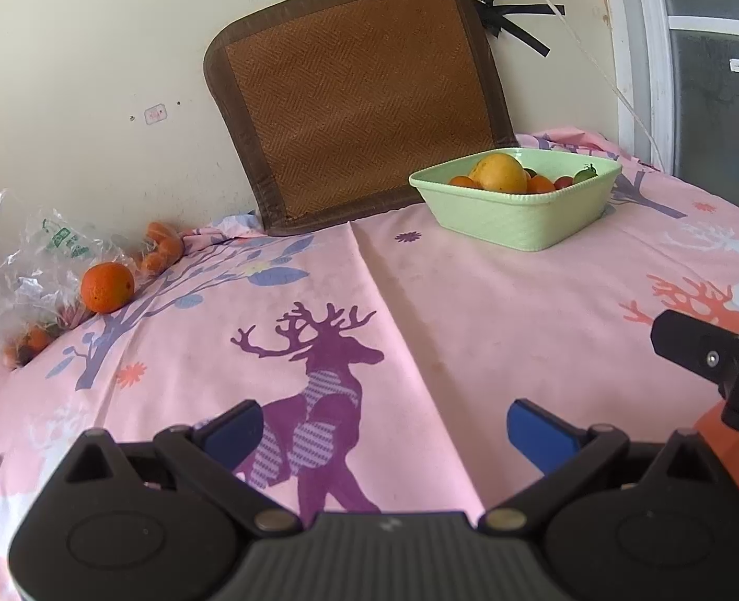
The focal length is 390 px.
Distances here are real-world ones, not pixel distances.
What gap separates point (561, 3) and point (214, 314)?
682 mm

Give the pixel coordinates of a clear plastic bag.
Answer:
(25,278)

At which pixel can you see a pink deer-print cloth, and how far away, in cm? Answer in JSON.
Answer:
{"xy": [485, 319], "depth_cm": 24.1}

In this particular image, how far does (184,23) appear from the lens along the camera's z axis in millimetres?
398

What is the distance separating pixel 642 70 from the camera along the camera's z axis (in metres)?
0.456

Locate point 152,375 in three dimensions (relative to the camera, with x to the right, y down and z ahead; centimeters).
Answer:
(-17.1, 5.7, 26.9)

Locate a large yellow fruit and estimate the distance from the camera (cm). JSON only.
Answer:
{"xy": [501, 173], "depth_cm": 32.9}

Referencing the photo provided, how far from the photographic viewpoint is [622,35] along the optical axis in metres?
0.445

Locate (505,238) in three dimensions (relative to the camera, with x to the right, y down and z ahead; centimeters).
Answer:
(11.3, -5.3, 31.2)

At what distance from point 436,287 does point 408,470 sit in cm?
15.2

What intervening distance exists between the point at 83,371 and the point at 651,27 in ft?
2.891

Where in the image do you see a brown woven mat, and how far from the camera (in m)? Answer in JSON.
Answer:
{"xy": [360, 94], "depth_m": 0.483}

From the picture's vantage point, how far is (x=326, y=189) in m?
0.538

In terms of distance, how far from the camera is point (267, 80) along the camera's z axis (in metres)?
0.456

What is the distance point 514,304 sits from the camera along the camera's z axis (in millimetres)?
248

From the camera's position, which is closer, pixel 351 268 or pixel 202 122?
pixel 351 268

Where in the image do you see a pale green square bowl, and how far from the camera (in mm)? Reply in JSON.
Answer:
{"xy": [511, 215], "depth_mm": 283}

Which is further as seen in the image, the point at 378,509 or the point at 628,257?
the point at 628,257

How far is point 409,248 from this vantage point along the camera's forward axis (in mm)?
352

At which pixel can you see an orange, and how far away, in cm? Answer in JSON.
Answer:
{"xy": [107, 286], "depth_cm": 38.9}

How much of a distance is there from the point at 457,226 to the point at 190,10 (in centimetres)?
47.9

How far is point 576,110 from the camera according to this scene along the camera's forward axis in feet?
1.775

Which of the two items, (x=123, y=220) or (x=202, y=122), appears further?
(x=123, y=220)
